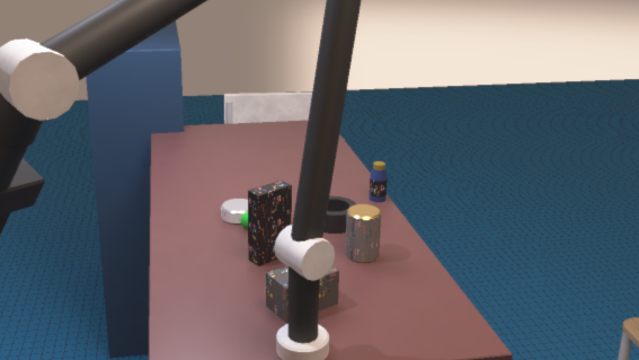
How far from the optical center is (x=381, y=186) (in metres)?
1.860

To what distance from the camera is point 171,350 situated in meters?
1.256

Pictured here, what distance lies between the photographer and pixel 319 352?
1225 millimetres

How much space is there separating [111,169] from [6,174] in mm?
1667

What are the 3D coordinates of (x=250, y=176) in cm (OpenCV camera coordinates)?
(-19.5, -1.0, 202.2)

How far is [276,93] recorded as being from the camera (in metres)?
2.921

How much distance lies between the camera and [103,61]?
746 millimetres

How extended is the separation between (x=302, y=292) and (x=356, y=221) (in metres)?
0.371

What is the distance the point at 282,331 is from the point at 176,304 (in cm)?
25.3

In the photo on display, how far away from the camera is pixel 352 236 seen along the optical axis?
1.553 m

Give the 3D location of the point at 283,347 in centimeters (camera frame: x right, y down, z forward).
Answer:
(-6.2, 28.1, 122.5)

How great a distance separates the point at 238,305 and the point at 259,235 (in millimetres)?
175

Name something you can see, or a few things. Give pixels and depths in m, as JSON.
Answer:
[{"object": "box", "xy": [267, 219], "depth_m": 1.517}, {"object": "bottle", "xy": [378, 183], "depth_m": 1.856}, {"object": "can", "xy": [233, 210], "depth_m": 1.721}]

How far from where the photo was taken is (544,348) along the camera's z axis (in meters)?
2.802

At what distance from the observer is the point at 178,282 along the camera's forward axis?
1469 mm
